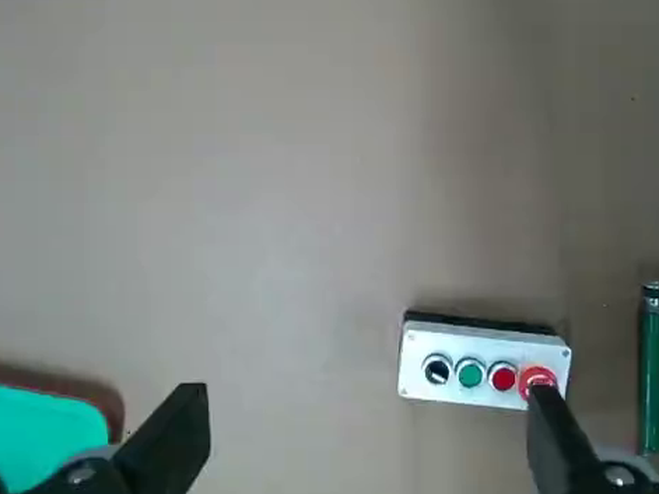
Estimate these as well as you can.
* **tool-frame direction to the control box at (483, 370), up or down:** down
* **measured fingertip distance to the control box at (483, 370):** 15.9 inches
